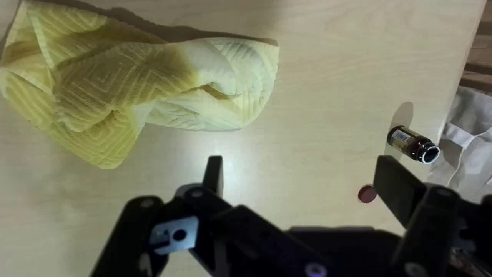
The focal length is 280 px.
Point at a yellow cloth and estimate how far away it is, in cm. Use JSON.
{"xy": [153, 85], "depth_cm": 34.7}
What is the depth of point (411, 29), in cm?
48.6
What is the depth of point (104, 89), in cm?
33.5
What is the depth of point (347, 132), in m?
0.541
